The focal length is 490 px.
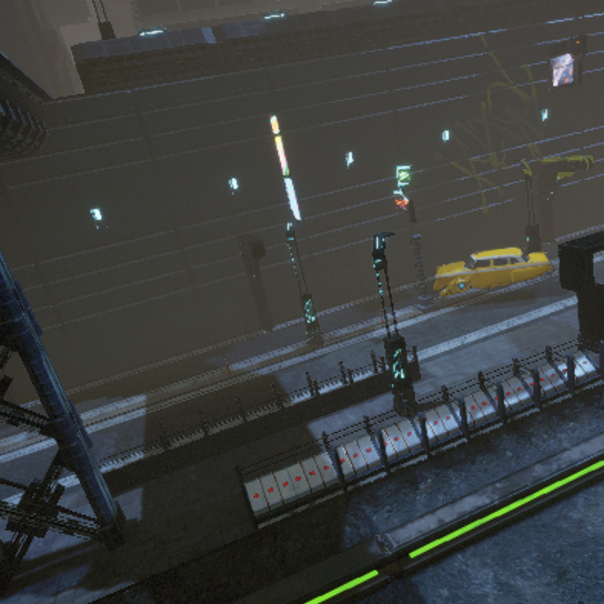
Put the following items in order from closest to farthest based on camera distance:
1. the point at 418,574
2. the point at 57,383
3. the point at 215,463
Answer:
the point at 418,574 < the point at 57,383 < the point at 215,463

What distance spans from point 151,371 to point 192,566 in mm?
13659

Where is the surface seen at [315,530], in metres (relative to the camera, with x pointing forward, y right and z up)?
(11.64, 0.38, -5.57)

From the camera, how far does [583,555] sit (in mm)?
9686

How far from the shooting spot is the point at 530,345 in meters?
17.0

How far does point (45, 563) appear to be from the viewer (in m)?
12.4

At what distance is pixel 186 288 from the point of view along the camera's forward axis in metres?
24.6

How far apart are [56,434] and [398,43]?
23408 mm

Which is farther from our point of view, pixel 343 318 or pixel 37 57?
pixel 37 57

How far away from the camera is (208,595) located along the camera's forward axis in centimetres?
1093

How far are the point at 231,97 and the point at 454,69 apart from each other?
1170 centimetres

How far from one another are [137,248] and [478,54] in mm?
19971

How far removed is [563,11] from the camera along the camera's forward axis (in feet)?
90.0

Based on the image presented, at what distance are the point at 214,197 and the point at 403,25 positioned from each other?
42.4 feet

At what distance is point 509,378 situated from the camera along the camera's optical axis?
13774 mm

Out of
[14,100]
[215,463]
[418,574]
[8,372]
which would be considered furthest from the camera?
[8,372]

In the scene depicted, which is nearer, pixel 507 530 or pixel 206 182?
pixel 507 530

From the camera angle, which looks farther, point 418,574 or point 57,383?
point 57,383

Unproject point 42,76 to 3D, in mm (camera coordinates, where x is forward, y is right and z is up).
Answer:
(34450, -16528, 14454)

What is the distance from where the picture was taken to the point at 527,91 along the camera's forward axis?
2702 cm

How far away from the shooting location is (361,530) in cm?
1162

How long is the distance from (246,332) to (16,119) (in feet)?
43.4

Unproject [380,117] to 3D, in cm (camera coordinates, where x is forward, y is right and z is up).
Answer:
(2515, 409, 925)
